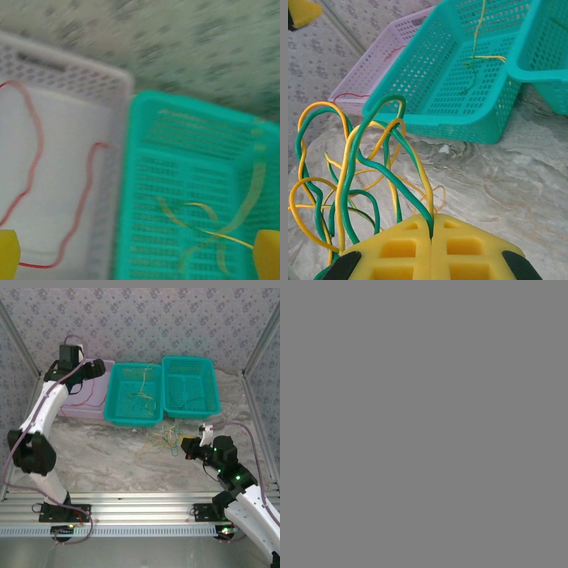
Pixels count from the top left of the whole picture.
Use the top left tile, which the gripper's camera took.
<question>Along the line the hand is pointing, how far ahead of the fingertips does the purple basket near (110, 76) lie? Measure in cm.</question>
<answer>roughly 30.6 centimeters</answer>
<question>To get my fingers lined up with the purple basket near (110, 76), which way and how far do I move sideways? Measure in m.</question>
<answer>left 0.037 meters</answer>
